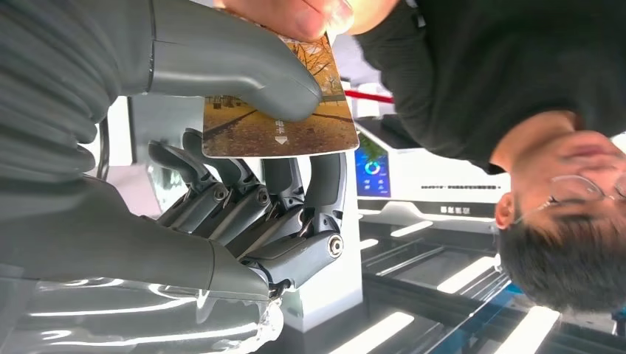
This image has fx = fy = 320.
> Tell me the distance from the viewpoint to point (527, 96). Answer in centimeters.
47.7 cm
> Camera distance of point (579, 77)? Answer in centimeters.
46.3 cm
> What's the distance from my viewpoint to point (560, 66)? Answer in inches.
18.1 in
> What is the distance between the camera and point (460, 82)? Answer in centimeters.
51.7 cm
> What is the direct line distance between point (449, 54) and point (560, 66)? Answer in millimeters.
155 mm
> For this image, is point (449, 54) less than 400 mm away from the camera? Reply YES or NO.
NO
